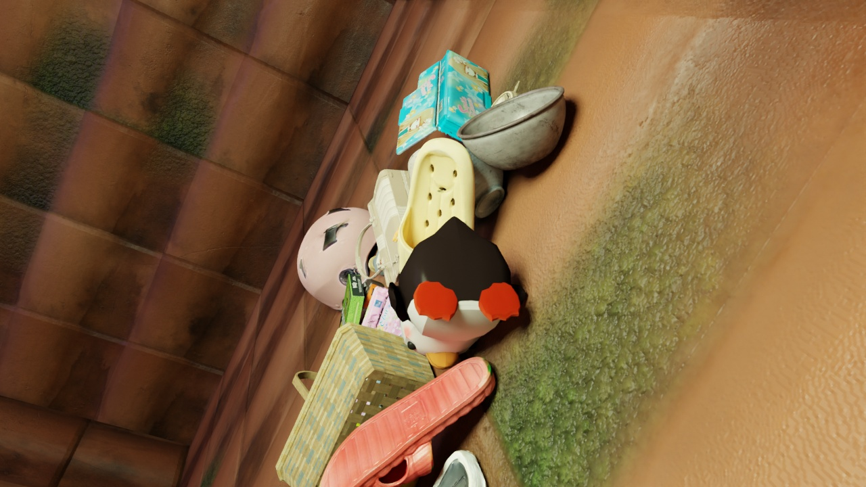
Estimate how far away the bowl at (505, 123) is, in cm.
80.1
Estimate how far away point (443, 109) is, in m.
1.038
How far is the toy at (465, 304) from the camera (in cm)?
76.4
